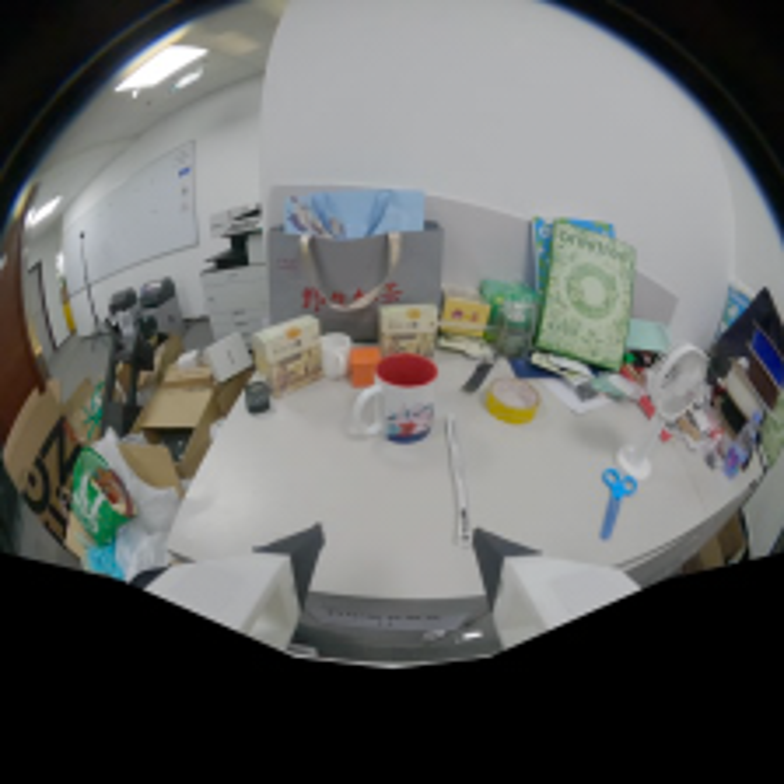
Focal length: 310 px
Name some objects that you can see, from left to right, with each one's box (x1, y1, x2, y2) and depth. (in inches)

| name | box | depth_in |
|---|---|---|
| cardboard box | [133, 388, 220, 480] | 49.0 |
| beige box | [252, 315, 322, 396] | 18.0 |
| gray gift bag | [270, 220, 444, 343] | 19.9 |
| white mug | [322, 332, 354, 378] | 19.8 |
| white mug | [350, 354, 438, 444] | 17.2 |
| orange box | [350, 346, 382, 388] | 19.5 |
| beige box | [378, 304, 438, 357] | 20.1 |
| white pen | [444, 413, 472, 546] | 11.5 |
| yellow tape roll | [486, 378, 539, 424] | 18.7 |
| green book | [536, 224, 637, 371] | 19.9 |
| blue scissors | [602, 469, 637, 539] | 12.5 |

